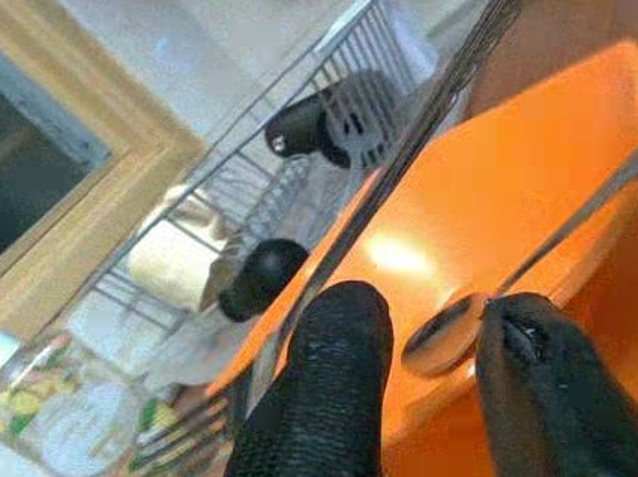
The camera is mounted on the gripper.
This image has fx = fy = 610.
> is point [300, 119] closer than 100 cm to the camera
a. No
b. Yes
b.
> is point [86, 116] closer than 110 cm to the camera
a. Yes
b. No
a.
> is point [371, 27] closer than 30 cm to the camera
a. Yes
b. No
b.
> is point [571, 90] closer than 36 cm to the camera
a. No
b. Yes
b.
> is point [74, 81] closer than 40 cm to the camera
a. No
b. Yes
a.
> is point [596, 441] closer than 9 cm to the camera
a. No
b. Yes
b.
